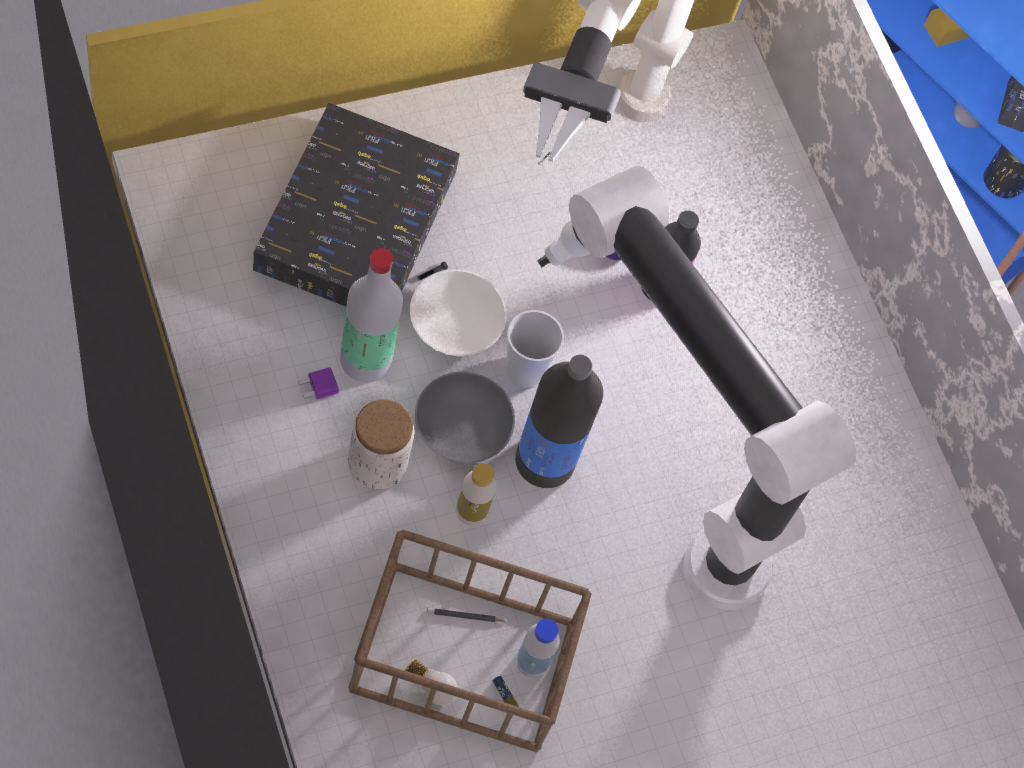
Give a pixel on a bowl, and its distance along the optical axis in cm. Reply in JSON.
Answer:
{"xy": [458, 312], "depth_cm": 297.4}

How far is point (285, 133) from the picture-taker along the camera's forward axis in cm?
307.4

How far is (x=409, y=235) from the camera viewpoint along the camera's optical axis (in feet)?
9.710

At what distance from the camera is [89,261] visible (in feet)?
9.288

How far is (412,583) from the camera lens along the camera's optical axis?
2.784 m

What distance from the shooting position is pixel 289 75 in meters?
3.086

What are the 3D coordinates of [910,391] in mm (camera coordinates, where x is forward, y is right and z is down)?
(3024, 601, 11)

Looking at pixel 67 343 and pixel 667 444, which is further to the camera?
pixel 67 343

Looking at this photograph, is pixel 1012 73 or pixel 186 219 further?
pixel 1012 73

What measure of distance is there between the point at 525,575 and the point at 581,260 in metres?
0.589

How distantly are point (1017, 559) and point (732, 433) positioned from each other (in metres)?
0.443

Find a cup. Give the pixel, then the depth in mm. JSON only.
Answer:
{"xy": [532, 346], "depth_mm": 2942}

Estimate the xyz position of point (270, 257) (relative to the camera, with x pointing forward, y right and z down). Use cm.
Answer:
(291.2, -35.1, -18.4)

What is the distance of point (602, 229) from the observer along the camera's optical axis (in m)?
2.682

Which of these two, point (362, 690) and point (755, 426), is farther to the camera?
point (362, 690)

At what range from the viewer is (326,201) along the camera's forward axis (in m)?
2.966

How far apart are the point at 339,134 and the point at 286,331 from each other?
0.321m

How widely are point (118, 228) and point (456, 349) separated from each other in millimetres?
696

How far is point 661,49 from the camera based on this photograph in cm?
301.2
